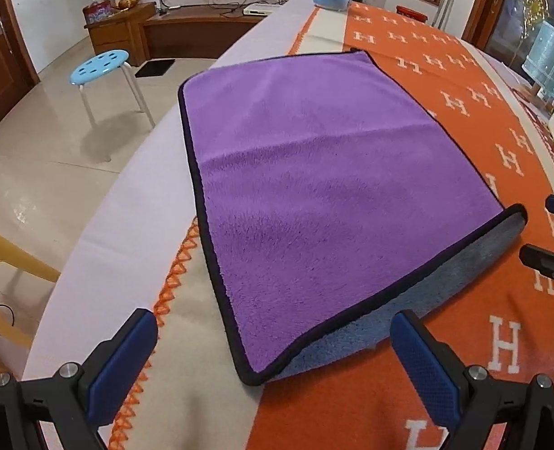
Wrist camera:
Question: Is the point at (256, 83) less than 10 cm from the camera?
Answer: No

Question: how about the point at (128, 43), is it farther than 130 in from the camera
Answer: No

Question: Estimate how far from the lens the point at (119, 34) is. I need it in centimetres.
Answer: Approx. 153.5 cm

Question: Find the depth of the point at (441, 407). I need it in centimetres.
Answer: Approx. 6.2 cm

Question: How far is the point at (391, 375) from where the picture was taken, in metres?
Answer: Approx. 0.148 m

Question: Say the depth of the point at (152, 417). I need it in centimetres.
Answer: Approx. 12.5 cm

